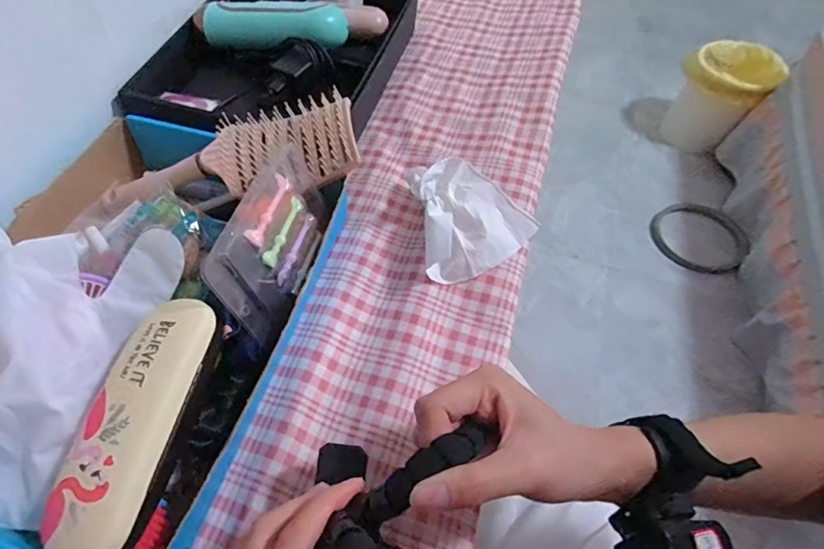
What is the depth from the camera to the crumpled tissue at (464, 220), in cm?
40.3
